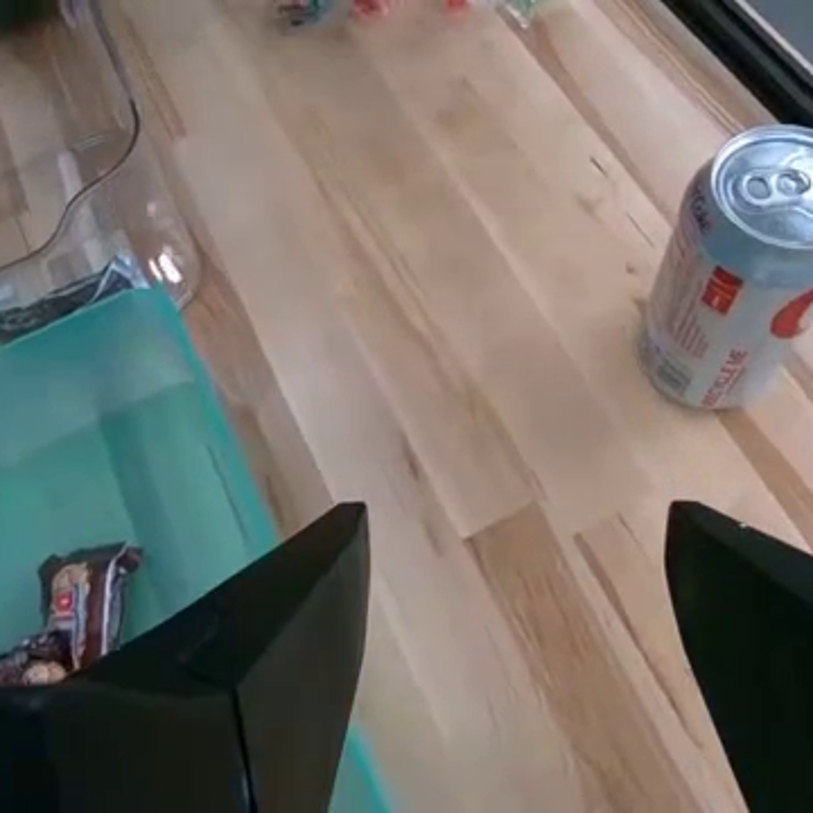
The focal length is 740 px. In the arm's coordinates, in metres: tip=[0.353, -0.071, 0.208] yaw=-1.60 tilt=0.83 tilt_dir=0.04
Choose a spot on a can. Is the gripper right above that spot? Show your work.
Can: at (773, 222)
Where the gripper would land: (525, 688)
Gap right in the image: about 0.086 m
Gap up in the image: about 0.134 m
Image right, in the arm's axes = (cos(yaw), sin(yaw)) = (cos(-1.60), sin(-1.60)) = (-0.029, -1.000)
Image up, in the arm's axes = (-sin(yaw), cos(yaw)) = (1.000, -0.029)
Move = gap right * image right + gap up * image up = 0.086 * (-0.029, -1.000) + 0.134 * (1.000, -0.029) = (0.132, -0.090) m
Target = tip + move = (0.353, -0.071) + (0.132, -0.090) = (0.485, -0.161) m
Distance to move = sqrt(0.132^2 + (-0.090)^2) = 0.160 m
Lined up (within 0.02 m)? 0.160 >= 0.02, so no
